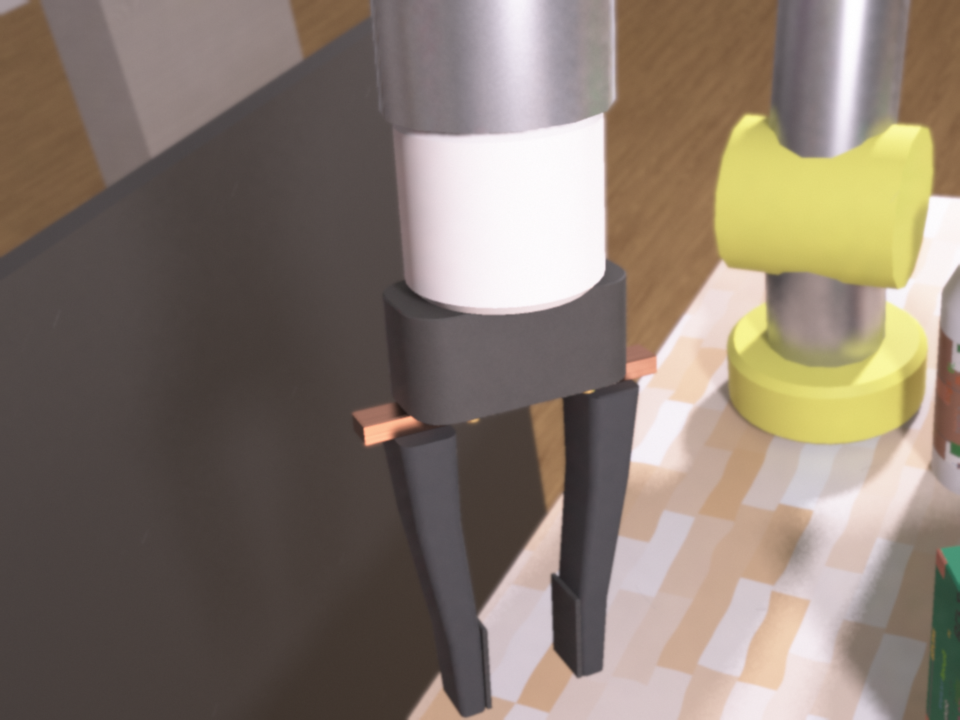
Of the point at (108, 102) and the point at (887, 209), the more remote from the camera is the point at (108, 102).
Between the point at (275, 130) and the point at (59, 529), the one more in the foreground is the point at (59, 529).
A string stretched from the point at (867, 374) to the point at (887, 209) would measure 9.4 cm.
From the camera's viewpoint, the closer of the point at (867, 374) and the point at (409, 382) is the point at (409, 382).
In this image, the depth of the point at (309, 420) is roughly 81.1 cm.
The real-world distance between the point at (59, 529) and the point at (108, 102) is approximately 210.5 cm.
